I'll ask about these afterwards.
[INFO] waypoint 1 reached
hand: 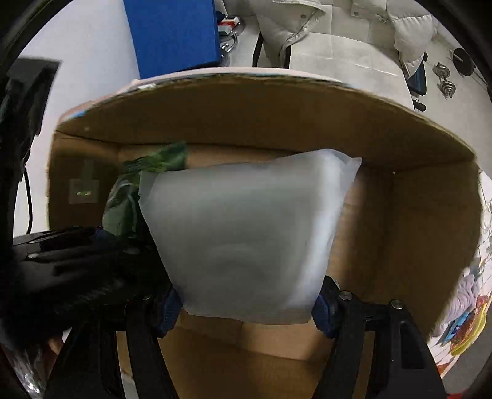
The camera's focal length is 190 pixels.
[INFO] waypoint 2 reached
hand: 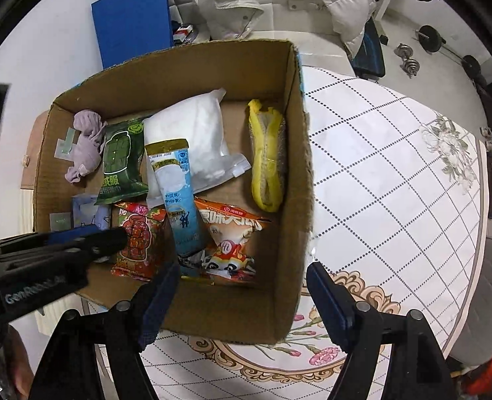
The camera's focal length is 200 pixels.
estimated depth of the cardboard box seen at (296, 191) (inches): 5.8
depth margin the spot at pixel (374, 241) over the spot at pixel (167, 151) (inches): 1.9
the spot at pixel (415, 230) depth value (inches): 7.8
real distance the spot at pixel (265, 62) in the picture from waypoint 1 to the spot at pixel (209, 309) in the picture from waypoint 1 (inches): 21.9
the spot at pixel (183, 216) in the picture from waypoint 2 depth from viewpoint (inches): 6.9
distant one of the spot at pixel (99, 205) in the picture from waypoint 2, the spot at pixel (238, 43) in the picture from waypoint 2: spot at pixel (99, 205) in the picture from waypoint 2
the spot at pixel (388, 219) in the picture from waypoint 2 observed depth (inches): 8.0
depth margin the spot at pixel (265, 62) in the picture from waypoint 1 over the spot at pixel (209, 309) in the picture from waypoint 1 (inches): 12.5
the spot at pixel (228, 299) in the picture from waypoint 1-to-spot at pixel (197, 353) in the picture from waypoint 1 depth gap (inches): 3.1
